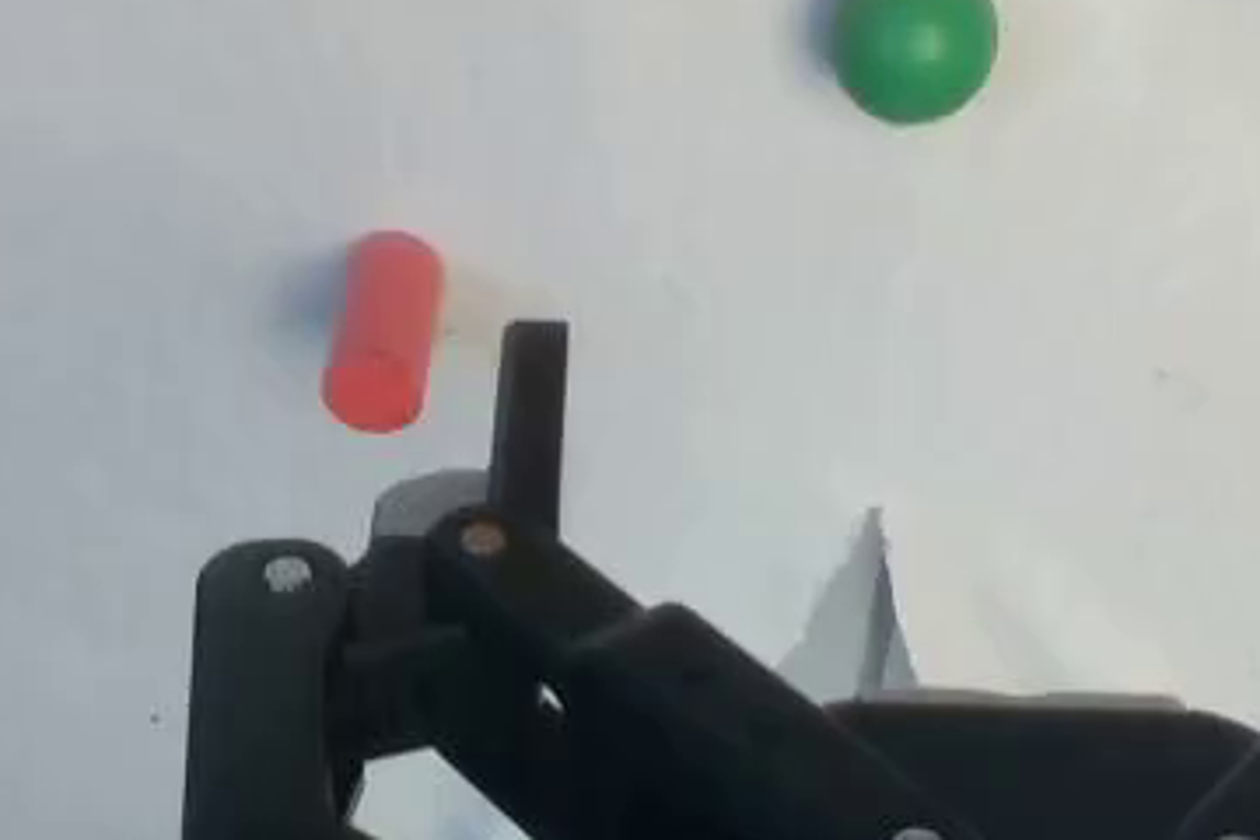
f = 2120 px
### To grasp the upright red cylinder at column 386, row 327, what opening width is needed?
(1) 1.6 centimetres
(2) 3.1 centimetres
(2) 3.1 centimetres

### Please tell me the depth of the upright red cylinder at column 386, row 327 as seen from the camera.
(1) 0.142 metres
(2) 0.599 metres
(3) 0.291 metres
(2) 0.599 metres

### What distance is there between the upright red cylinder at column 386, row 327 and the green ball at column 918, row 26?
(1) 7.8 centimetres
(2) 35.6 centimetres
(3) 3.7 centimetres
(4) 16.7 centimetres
(4) 16.7 centimetres

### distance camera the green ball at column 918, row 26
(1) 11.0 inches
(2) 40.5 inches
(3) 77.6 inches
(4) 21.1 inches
(4) 21.1 inches

